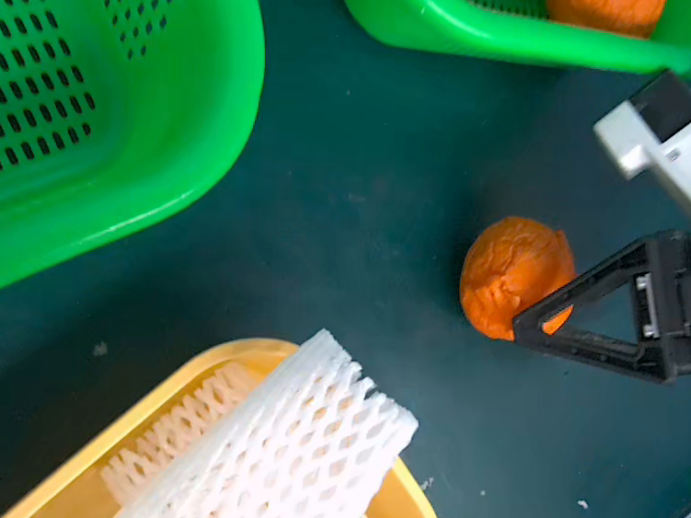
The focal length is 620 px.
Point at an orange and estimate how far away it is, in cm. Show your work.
Pixel: (520, 258)
Edge pixels: (466, 316), (554, 230)
Size in pixels = √((554 - 466)² + (316 - 230)²) = 123 px
Actual size ≈ 6.6 cm
Depth = focal length × actual size / size in pixels = 620 × 6.6 / 123 = 33.3 cm
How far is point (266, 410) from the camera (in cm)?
22.0
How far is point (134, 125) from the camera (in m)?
0.272
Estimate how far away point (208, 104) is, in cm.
21.7
